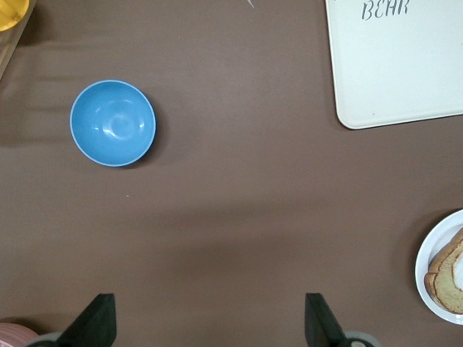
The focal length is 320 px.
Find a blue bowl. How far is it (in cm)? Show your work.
Position in the image: (111, 114)
Opposite edges: (112, 80), (112, 166)
Apparent size = 166 - 80 = 86 px
True size ≈ 13.9 cm
Distance from the camera = focal length × true size / apparent size = 320 × 13.9 / 86 = 51.7 cm
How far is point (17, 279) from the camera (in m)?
0.59
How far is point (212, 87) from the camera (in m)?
0.55
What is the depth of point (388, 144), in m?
0.57
